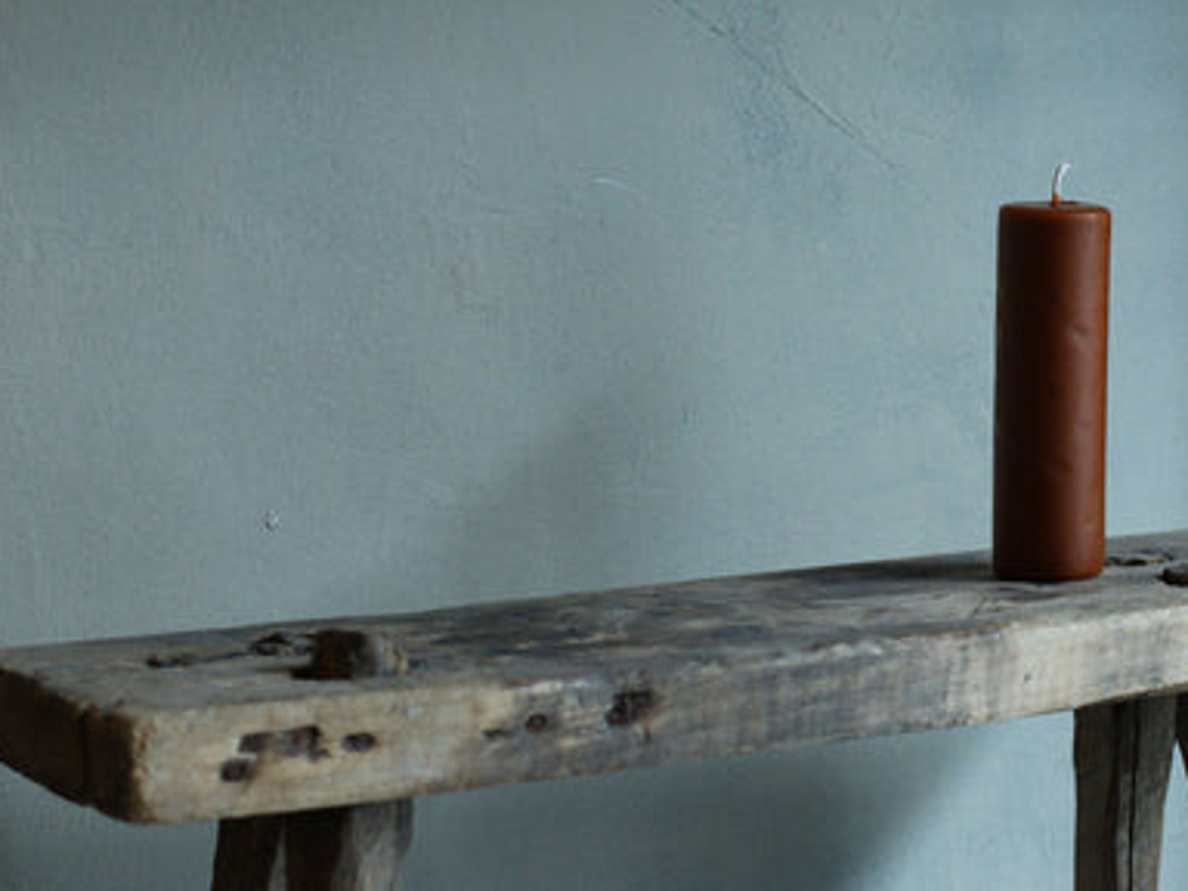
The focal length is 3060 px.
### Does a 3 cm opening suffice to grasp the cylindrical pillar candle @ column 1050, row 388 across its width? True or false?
False.

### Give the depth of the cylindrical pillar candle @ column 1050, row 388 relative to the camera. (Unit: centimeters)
156 cm.

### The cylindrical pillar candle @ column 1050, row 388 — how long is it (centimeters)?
21 cm.

